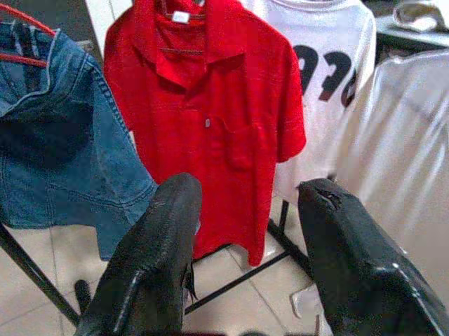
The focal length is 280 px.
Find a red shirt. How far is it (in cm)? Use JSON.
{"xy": [211, 108], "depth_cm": 51.8}
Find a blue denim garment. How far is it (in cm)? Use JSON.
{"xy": [72, 169], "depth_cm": 44.2}
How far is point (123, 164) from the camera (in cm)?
37.3
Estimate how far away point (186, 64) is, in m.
0.472
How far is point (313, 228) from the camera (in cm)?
8.4
